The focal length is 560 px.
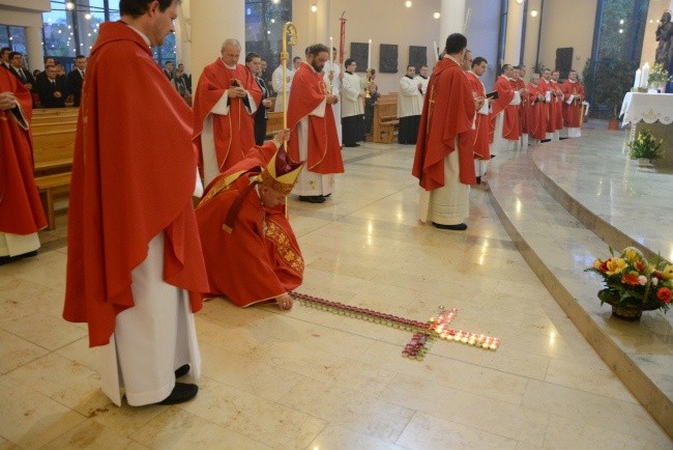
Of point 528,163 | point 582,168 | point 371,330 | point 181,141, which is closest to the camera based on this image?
point 181,141

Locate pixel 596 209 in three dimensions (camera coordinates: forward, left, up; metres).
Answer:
(5.48, -2.53, 0.15)

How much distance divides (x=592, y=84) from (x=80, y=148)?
59.6ft

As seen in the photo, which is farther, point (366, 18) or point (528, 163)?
point (366, 18)

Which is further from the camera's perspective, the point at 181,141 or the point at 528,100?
the point at 528,100

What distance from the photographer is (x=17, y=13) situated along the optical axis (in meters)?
11.8

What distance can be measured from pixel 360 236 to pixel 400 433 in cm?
311

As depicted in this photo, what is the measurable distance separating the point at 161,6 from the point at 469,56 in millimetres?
4905

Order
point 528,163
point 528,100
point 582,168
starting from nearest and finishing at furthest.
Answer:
point 582,168 < point 528,163 < point 528,100

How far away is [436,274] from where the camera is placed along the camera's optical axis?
4500mm

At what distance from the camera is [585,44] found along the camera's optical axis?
18.2m

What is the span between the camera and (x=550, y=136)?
1370cm

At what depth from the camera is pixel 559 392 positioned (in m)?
2.84

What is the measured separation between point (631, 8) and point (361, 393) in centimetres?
1859

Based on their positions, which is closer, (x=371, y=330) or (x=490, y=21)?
(x=371, y=330)

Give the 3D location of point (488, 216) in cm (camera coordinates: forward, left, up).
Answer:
(643, -173, 10)

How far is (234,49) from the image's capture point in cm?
589

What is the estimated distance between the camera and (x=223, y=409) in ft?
8.66

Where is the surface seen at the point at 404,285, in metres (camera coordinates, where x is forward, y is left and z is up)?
(4.24, -0.51, -0.46)

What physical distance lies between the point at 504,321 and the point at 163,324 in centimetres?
221

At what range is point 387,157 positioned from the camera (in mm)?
10930

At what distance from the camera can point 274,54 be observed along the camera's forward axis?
1961 cm

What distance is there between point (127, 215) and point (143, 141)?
0.29m
